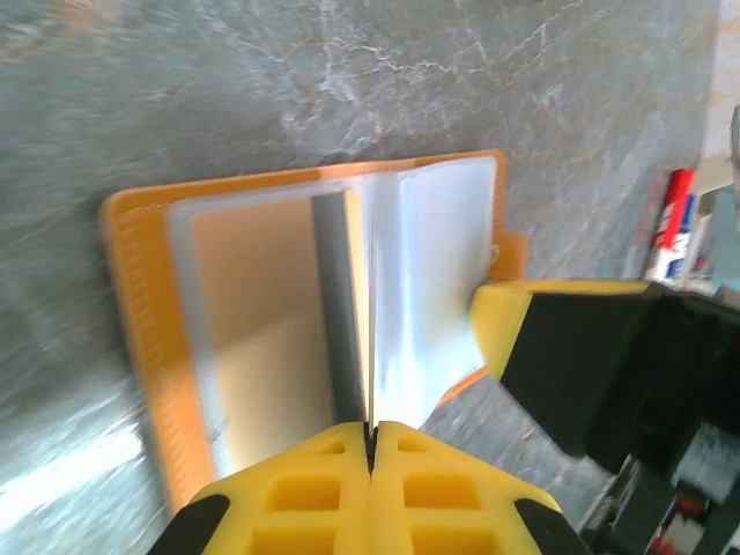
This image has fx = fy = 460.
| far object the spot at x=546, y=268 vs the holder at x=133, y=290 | the spot at x=546, y=268 |
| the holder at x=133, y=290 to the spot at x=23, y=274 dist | 2.0cm |
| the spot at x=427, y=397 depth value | 17.2cm |
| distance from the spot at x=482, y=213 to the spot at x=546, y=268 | 9.3cm |
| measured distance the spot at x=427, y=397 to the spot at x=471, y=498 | 10.5cm |
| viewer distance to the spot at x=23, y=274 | 9.2cm |
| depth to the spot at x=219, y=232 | 10.9cm |
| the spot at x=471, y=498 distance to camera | 6.8cm |
